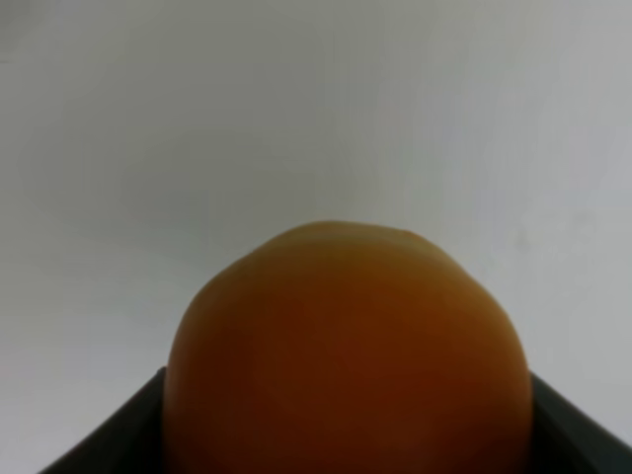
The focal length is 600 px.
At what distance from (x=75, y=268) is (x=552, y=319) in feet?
0.548

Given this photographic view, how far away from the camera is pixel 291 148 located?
0.643 feet

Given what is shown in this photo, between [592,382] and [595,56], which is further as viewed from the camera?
[592,382]

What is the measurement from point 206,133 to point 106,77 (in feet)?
0.113

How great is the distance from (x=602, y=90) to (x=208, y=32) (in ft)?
0.401

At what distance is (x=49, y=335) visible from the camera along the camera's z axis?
0.216 m

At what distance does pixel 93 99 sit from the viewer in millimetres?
190

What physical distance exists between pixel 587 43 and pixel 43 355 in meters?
0.209

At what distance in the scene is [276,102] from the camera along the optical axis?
0.192m

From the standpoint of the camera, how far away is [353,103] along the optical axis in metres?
0.191

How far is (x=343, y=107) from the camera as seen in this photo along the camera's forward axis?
0.191m

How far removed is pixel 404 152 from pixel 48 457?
0.177 meters

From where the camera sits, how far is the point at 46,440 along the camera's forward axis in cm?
23.1

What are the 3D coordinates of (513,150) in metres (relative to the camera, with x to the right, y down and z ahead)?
(0.063, -0.027, 0.191)

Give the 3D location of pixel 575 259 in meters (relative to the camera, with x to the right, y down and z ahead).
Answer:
(0.089, 0.008, 0.205)

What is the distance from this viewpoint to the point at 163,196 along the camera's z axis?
0.201 m

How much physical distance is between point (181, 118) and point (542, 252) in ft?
0.419

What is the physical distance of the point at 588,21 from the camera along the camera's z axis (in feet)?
0.585

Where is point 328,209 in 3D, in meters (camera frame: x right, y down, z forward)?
(0.005, -0.009, 0.202)
